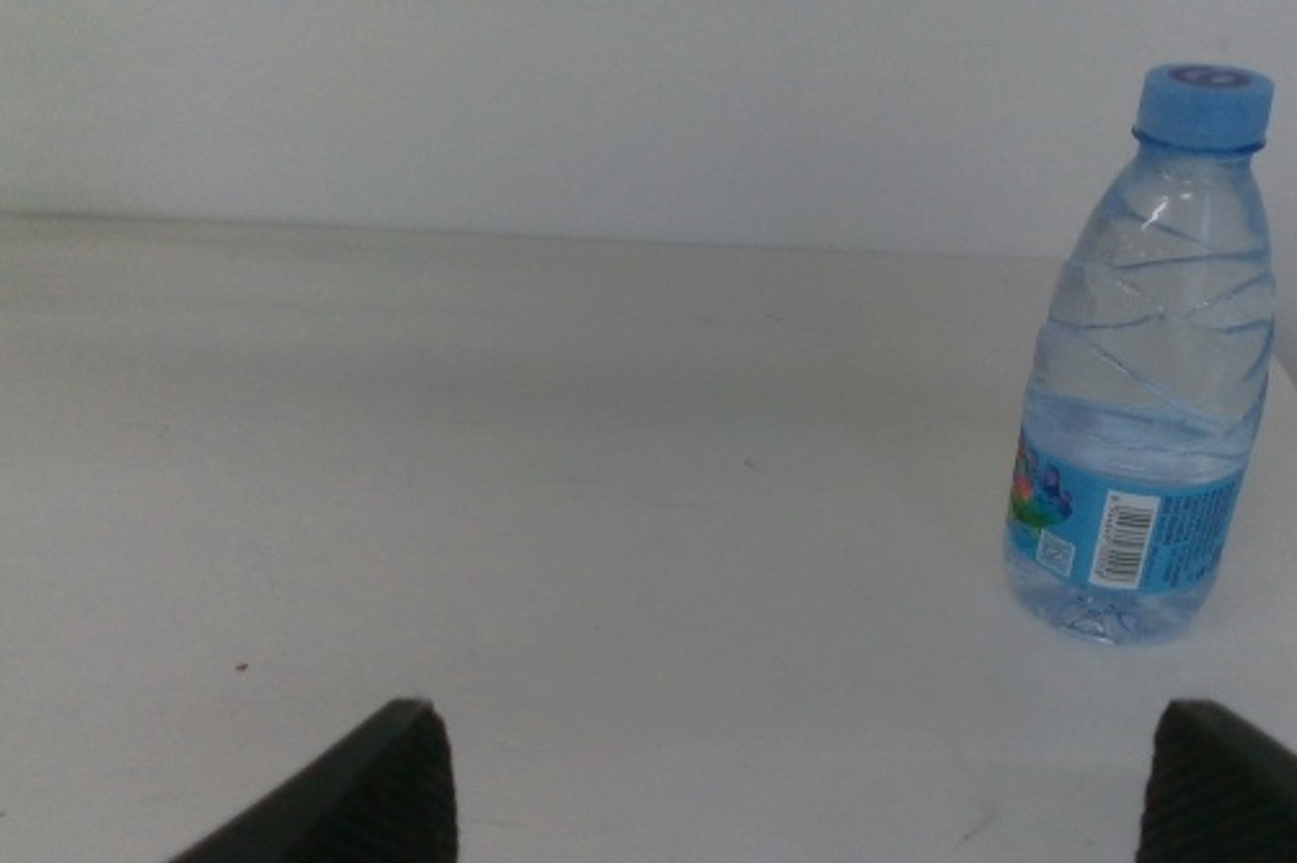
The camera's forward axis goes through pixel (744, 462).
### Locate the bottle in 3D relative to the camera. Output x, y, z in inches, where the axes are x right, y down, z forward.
4.3, -1.3, 12.4

